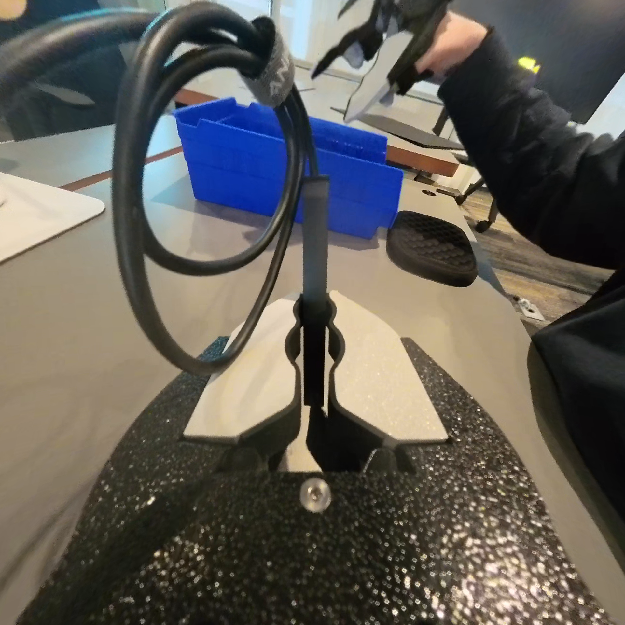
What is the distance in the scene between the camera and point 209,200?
14.76 inches

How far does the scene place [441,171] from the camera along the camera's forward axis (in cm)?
65.3

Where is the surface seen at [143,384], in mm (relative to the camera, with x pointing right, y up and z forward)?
(-115, -49, 178)

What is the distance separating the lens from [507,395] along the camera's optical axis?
23.2 cm

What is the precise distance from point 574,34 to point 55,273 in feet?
10.102

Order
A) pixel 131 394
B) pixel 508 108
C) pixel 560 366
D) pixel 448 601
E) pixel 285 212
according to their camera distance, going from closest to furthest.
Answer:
pixel 448 601 < pixel 285 212 < pixel 131 394 < pixel 560 366 < pixel 508 108

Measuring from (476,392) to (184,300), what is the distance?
27.1cm

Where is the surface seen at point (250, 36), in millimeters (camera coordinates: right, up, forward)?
(-15, 69, 65)

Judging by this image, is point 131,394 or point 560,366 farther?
point 560,366

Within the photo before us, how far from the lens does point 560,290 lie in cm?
195.2

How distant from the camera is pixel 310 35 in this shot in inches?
119.63

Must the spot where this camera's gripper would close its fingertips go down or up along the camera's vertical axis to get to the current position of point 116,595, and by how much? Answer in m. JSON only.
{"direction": "down", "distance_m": 0.051}

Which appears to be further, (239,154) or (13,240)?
(239,154)

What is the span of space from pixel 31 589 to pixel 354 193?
1.284 ft

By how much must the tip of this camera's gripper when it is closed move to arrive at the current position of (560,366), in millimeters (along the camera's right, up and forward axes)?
(225, -58, 95)

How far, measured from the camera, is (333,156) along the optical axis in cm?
30.9

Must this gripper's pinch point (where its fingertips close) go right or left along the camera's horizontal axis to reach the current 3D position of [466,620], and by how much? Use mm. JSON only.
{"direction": "right", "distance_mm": 21}

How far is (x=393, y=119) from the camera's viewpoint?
1.029m

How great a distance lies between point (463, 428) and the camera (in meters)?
0.065

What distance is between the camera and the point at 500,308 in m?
0.328

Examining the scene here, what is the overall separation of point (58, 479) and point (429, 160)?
799 millimetres

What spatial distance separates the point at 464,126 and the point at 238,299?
1.179 feet

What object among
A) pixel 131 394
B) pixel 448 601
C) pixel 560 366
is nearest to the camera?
pixel 448 601

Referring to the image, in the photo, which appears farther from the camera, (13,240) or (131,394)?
(13,240)

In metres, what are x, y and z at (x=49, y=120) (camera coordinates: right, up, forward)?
(-0.674, 0.493, 0.673)

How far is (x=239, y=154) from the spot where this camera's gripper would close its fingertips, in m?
0.271

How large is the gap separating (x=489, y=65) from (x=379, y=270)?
10.15 inches
